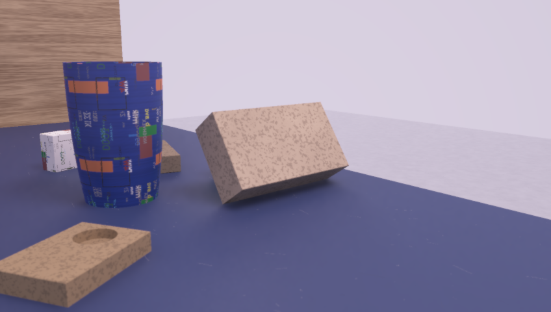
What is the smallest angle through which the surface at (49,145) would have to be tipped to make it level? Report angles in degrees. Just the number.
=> 90
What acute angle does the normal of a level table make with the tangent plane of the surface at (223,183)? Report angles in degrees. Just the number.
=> 0
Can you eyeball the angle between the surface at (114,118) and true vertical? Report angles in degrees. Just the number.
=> 3
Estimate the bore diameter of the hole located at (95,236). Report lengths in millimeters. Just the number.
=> 30
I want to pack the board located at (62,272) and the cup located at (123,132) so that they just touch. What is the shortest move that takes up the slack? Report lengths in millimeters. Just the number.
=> 76
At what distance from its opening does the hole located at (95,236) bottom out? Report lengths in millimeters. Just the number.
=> 8
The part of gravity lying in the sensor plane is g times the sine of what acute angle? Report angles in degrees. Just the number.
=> 78
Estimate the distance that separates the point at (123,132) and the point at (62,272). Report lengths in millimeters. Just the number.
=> 172
